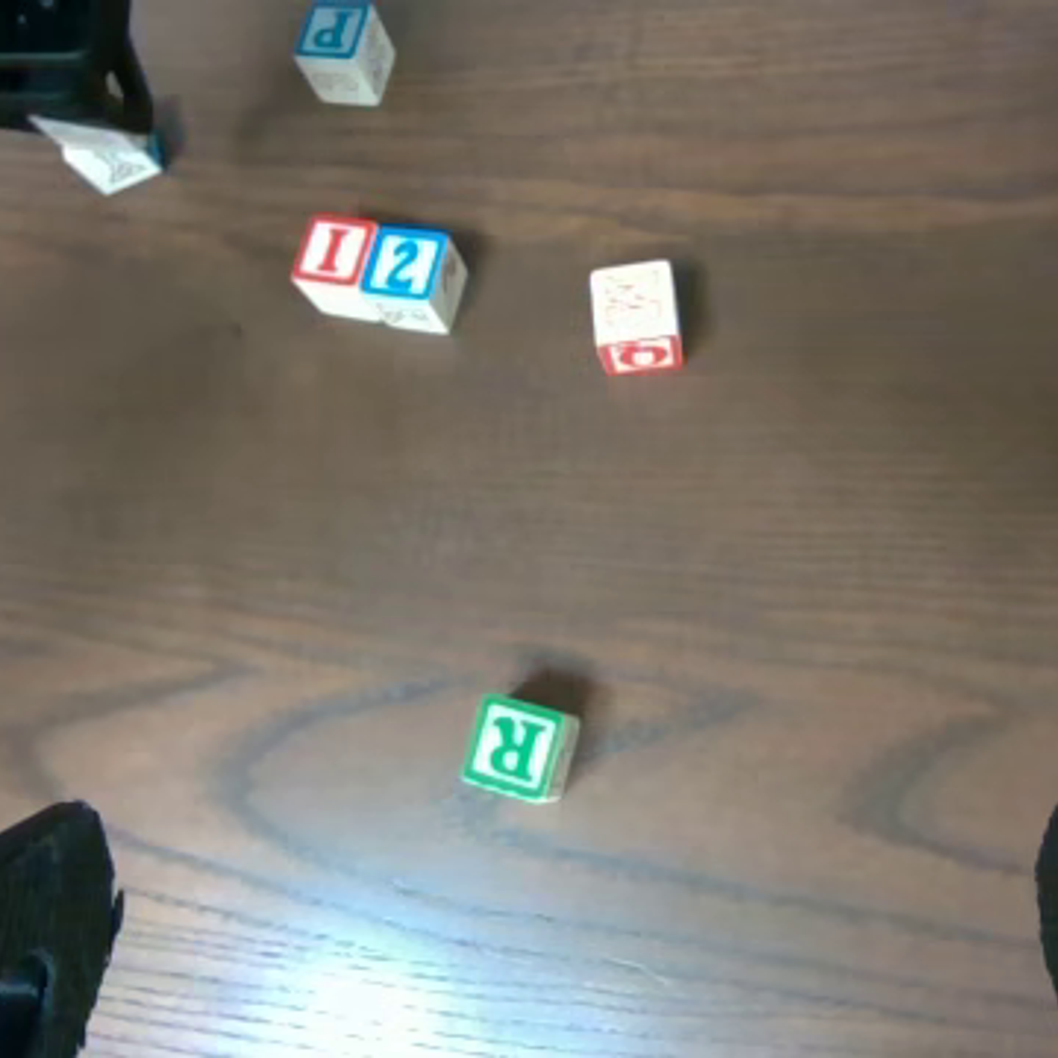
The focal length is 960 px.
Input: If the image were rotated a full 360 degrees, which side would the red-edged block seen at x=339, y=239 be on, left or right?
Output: left
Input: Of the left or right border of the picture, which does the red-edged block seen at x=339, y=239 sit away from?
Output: right
